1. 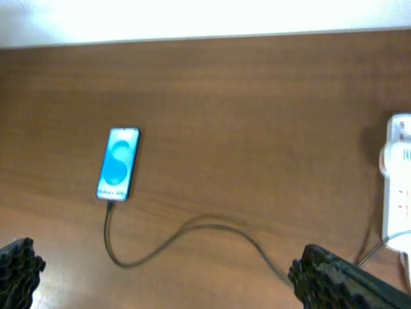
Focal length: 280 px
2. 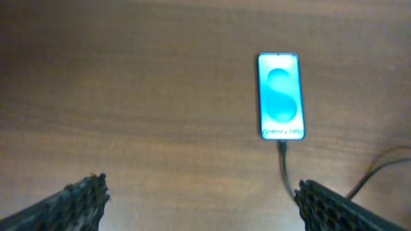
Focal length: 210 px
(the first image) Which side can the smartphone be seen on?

Left

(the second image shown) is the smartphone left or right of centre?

Right

